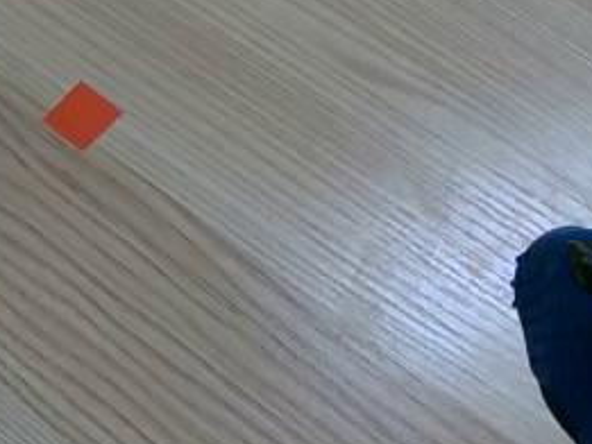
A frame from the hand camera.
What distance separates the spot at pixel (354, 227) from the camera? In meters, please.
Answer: 0.300
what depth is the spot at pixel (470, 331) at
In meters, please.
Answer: 0.293
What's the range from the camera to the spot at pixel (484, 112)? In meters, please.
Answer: 0.321
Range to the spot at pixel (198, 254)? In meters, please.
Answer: 0.290
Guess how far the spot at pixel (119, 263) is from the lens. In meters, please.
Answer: 0.286
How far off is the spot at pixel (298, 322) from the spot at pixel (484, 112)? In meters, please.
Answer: 0.103
